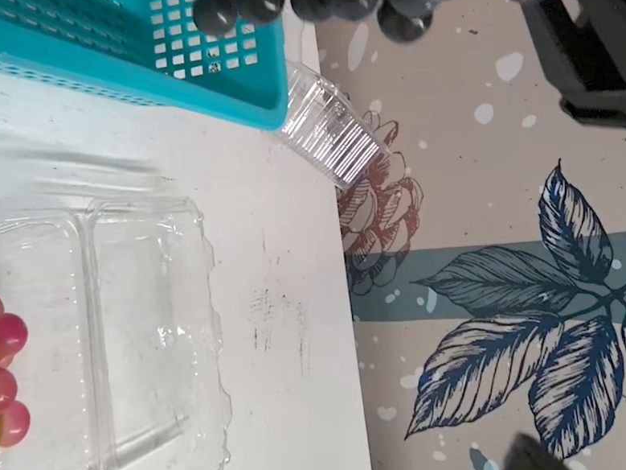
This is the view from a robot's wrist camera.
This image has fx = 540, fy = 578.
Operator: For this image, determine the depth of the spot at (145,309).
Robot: Depth: 371 mm.
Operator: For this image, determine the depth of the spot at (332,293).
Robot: Depth: 688 mm.
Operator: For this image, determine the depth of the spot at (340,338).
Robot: Depth: 699 mm.
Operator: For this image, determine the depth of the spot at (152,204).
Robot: Depth: 383 mm.
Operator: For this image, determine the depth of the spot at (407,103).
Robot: Depth: 751 mm.
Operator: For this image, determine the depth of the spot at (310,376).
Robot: Depth: 608 mm.
